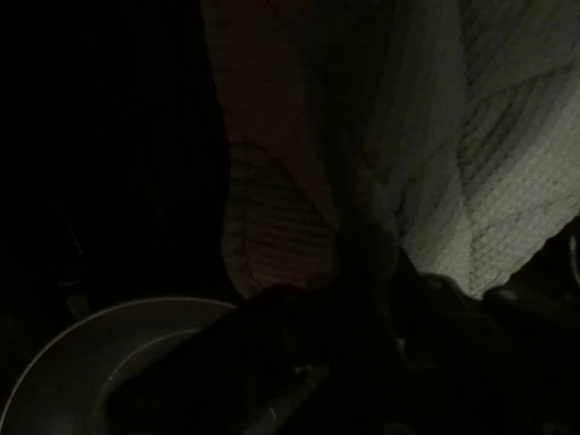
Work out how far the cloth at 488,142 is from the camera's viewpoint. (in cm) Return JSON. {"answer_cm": 15.3}
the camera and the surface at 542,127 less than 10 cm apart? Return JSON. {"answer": false}
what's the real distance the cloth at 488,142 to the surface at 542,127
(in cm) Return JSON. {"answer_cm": 1.8}
